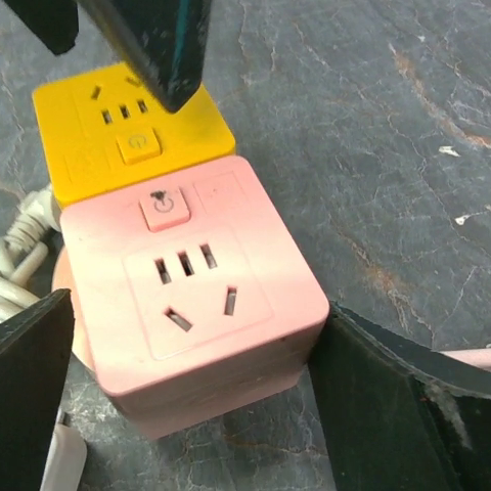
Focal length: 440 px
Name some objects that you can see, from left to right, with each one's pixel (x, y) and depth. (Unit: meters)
yellow power strip: [101, 131]; 0.144 m
pink power plug: [197, 302]; 0.109 m

